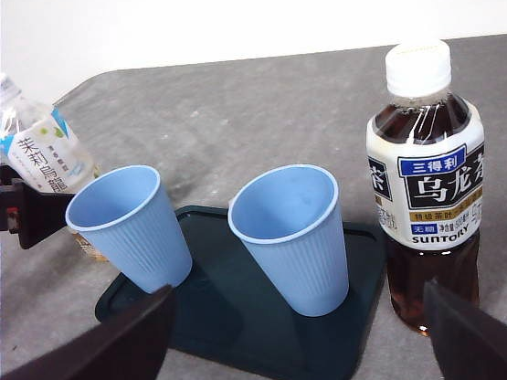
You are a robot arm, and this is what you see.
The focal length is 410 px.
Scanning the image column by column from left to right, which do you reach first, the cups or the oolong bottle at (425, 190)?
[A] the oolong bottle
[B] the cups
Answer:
B
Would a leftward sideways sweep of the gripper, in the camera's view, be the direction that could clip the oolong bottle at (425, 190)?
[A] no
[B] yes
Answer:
A
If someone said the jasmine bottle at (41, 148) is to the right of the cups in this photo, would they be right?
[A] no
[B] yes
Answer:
A
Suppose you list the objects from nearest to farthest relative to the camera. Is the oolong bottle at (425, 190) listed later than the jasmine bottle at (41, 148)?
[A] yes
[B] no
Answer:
B
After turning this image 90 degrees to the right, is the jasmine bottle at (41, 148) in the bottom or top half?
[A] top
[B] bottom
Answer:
A
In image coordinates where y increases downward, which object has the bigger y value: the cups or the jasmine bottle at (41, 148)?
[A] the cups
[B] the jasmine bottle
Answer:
A
